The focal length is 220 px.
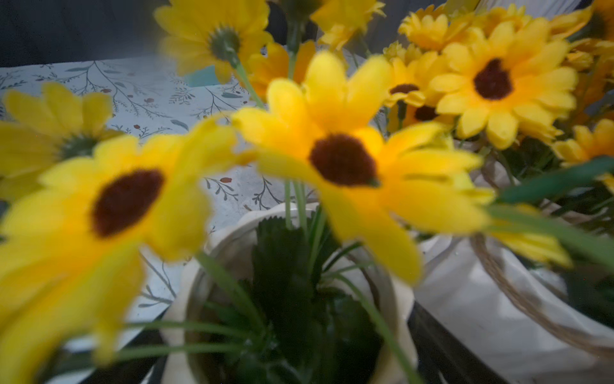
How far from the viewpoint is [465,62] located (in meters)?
0.088

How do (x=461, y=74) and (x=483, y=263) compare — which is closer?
(x=461, y=74)

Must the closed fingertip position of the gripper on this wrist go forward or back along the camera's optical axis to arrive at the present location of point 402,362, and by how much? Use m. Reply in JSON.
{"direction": "back", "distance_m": 0.041}

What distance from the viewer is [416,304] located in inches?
3.29

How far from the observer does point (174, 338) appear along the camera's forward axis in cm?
7.2

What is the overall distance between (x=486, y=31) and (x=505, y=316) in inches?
5.35

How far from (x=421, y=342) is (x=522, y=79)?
96 millimetres

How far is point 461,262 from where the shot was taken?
5.24 inches

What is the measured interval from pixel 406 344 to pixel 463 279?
96mm

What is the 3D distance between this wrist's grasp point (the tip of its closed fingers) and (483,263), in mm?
109

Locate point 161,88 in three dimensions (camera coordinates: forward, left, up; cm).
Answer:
(32.1, 20.3, 13.9)

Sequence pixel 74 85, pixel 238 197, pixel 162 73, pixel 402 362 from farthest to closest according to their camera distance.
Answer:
pixel 162 73, pixel 74 85, pixel 238 197, pixel 402 362

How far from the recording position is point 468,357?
2.37 inches

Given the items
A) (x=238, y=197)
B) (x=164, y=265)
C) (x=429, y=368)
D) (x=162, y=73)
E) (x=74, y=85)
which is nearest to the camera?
(x=429, y=368)

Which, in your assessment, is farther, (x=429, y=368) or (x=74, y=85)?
(x=74, y=85)

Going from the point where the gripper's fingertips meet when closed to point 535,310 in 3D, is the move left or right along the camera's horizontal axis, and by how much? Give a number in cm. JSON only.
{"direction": "right", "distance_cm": 11.8}

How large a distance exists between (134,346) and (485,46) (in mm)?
162

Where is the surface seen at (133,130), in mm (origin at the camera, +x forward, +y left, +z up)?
(248, 189, 62)

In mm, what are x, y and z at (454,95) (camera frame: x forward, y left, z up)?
(86, -63, 35)

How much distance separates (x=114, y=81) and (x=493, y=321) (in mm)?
472

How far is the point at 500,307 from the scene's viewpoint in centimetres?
12.0

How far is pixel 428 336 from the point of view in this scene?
7.1cm

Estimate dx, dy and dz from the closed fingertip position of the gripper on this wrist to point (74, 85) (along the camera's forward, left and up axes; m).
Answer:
(0.193, 0.301, 0.180)

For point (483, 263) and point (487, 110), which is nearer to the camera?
point (487, 110)

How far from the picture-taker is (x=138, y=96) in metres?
0.297

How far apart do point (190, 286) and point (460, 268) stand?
5.97 inches

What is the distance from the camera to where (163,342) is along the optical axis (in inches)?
2.90
